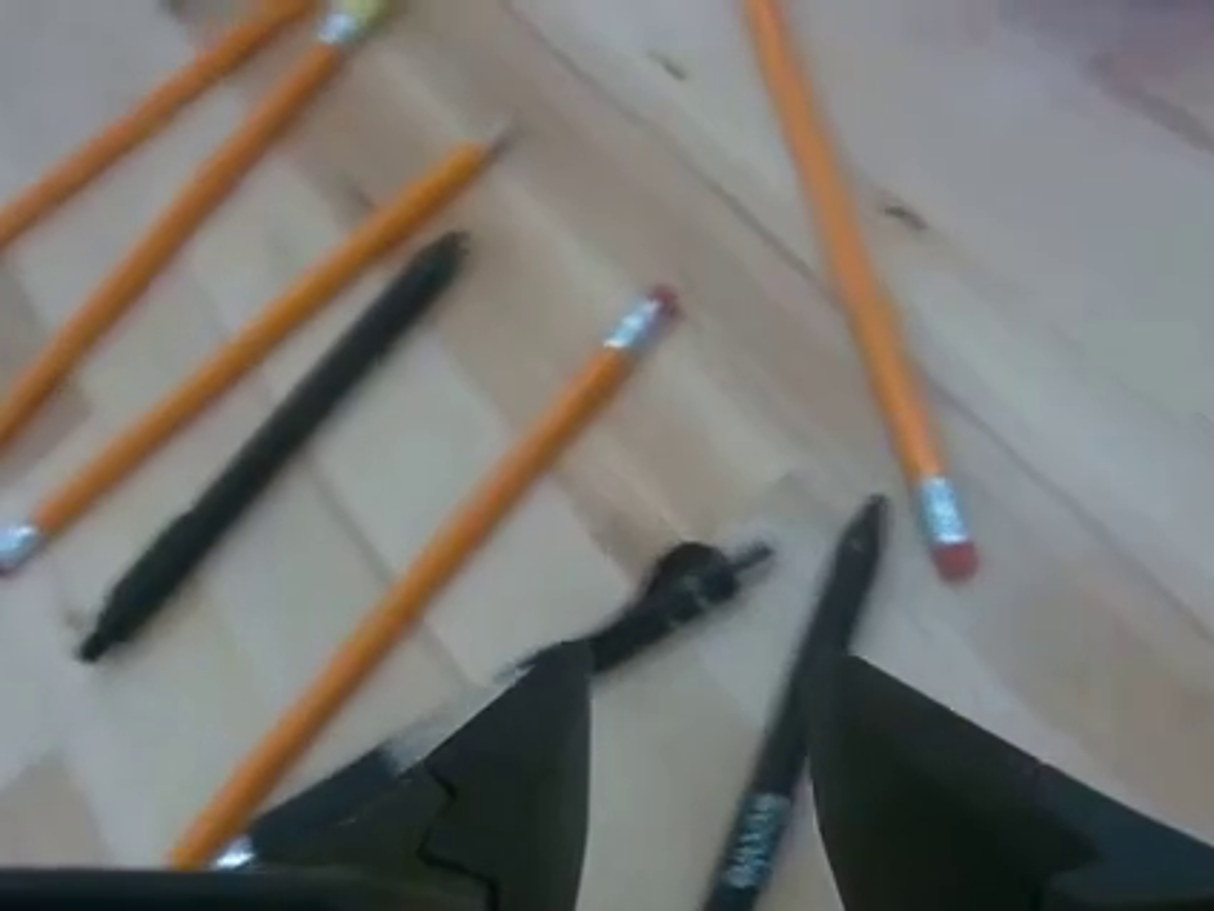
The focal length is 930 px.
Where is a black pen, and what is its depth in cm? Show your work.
Pixel: (196, 531)
Opposite edges: (80, 659), (463, 233)
Size in pixels = √((463 - 80)² + (659 - 233)²) = 573 px
Real size ≈ 14.4 cm
Distance = focal length × real size / size in pixels = 930 × 14.4 / 573 = 23.4 cm
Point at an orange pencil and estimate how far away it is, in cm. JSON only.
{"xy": [585, 399], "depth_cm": 21.7}
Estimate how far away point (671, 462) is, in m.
0.210
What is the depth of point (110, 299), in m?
0.266
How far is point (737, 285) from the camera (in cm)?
21.9
